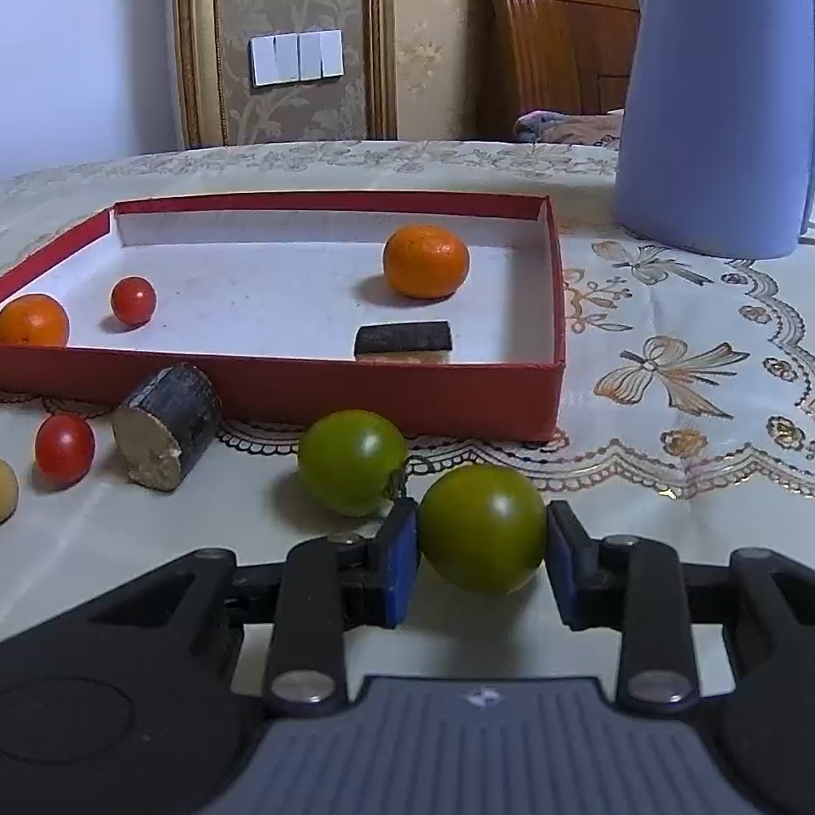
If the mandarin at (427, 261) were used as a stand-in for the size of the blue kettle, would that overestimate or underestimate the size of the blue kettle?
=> underestimate
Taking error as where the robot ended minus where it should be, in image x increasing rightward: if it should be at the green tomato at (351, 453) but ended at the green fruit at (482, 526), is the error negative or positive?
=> positive
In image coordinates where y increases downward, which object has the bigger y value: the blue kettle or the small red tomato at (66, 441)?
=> the small red tomato
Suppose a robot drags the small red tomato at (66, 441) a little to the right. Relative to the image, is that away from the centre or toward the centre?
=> toward the centre
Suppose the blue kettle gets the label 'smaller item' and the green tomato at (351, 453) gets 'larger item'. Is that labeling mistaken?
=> yes
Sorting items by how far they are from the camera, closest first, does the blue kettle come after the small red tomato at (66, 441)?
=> yes
